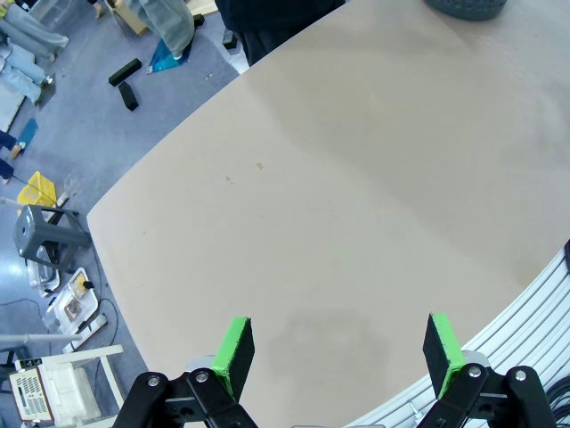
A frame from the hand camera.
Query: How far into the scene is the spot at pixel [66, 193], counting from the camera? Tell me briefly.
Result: Around 192 cm.
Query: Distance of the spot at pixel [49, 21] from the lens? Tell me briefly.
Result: Roughly 291 cm from the viewpoint.
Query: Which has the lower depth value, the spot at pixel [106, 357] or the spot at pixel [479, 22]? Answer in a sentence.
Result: It's the spot at pixel [479, 22].
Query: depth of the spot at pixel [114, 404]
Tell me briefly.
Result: 146 cm from the camera.
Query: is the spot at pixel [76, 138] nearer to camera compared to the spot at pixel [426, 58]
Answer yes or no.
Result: No.
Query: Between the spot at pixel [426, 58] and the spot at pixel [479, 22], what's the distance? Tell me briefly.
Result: Approximately 16 cm.
